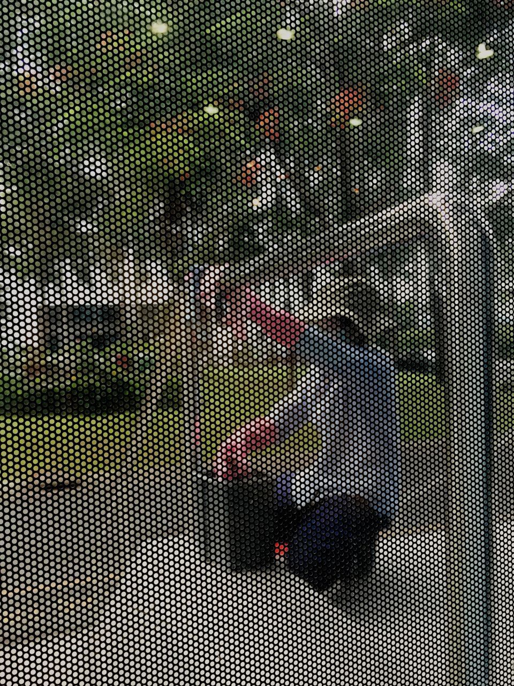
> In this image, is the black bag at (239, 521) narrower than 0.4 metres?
yes
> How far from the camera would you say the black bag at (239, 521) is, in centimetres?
Somewhere near 256.2 centimetres.
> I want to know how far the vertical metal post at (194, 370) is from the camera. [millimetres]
Looks like 2484 millimetres.
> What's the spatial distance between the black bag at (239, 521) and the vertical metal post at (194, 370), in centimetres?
It comes to 60.0 centimetres.
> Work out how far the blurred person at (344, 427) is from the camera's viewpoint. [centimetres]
About 274.1 centimetres from the camera.
